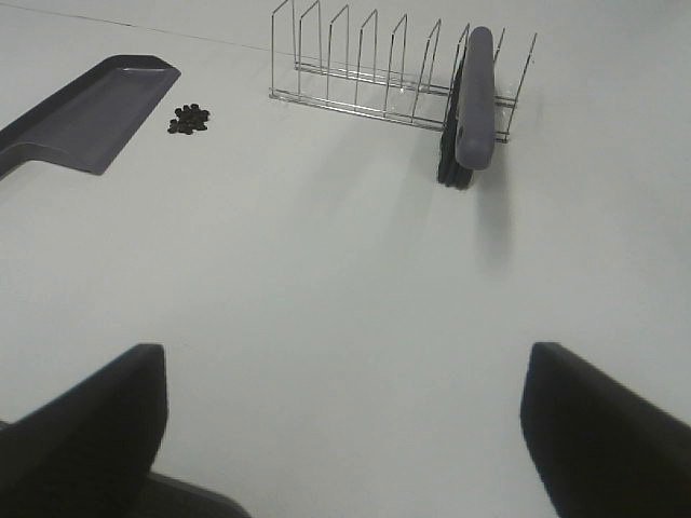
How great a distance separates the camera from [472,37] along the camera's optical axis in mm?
592

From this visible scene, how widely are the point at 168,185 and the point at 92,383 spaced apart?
0.478m

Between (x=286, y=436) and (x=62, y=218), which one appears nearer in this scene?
(x=286, y=436)

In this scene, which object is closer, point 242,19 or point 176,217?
point 176,217

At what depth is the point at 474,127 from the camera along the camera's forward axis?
409 millimetres

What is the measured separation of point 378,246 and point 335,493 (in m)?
0.222

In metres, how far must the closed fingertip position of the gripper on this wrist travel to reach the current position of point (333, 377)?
0.294

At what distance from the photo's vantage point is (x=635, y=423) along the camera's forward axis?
8.4 centimetres

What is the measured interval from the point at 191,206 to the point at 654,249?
0.444m

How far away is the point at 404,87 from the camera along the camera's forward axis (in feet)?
2.301

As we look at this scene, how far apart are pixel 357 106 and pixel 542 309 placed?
0.341 meters

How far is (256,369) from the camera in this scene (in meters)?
0.407

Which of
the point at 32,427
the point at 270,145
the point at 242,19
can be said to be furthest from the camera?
the point at 242,19

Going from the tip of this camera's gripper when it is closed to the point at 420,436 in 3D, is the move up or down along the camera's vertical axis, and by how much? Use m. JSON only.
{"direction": "down", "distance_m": 0.105}

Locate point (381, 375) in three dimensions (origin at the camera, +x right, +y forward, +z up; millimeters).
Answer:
(27, 408, -102)

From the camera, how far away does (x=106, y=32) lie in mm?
758

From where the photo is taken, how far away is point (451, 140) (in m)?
0.568

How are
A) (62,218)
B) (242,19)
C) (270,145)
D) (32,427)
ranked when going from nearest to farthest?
(32,427)
(62,218)
(270,145)
(242,19)

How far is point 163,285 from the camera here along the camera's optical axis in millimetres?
458

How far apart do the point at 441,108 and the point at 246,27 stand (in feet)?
1.064

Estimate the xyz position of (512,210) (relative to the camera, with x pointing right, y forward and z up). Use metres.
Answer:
(0.168, 0.546, 0.030)

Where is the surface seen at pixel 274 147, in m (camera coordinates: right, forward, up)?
(-0.079, 0.601, 0.104)

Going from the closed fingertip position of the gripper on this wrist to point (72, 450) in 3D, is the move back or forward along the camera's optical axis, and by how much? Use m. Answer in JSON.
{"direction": "back", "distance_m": 0.040}

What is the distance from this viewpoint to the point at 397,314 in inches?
17.66

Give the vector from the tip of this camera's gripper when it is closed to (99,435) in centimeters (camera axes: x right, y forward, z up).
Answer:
(-4.0, -3.2, 0.0)

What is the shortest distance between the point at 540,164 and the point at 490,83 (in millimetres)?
158

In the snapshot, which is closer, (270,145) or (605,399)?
(605,399)
